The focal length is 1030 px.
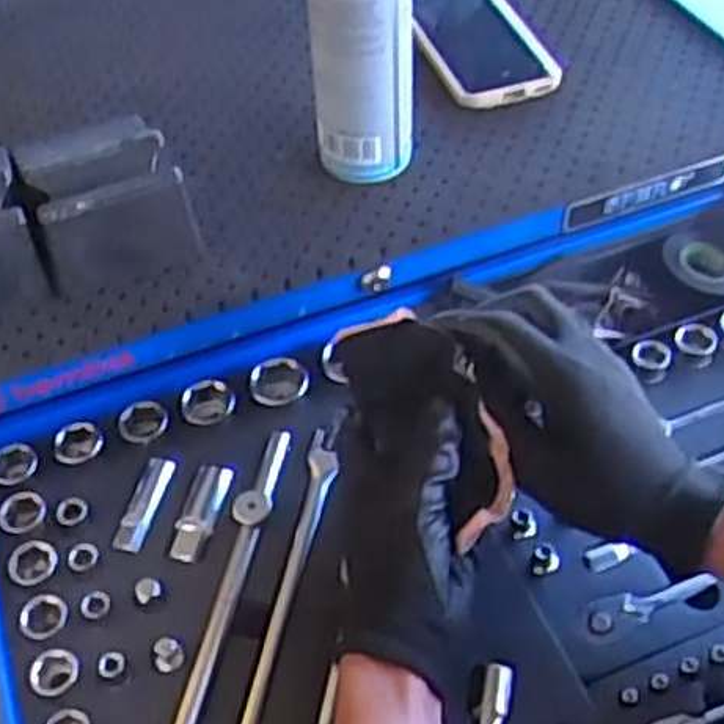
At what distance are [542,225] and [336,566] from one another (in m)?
0.272

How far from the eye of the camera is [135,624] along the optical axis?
0.579m

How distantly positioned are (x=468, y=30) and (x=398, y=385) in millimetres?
360

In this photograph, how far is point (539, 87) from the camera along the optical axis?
751 millimetres

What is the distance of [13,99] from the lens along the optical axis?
2.521ft

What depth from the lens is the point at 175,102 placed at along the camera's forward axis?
0.774 m

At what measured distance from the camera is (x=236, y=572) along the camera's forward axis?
1.984 ft

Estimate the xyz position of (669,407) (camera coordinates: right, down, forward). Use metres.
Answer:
(0.198, 0.029, 0.677)

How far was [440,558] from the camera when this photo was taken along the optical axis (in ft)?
1.754

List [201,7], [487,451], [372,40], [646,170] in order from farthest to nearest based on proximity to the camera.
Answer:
[201,7]
[646,170]
[372,40]
[487,451]

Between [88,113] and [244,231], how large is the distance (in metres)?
0.187

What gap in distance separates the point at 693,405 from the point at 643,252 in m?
0.148

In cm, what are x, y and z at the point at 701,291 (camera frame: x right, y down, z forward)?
(24.1, -5.1, 74.6)

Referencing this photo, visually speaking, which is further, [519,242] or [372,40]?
[519,242]

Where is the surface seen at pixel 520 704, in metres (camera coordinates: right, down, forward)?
(0.083, 0.179, 0.554)

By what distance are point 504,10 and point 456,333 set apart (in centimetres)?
37.5

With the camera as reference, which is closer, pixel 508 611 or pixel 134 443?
pixel 508 611

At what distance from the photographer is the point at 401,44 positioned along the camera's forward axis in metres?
0.636

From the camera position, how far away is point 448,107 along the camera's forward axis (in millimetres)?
748

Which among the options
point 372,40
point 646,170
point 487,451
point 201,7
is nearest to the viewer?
point 487,451

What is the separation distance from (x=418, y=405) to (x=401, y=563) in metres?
0.087

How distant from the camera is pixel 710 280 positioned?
74.6 cm
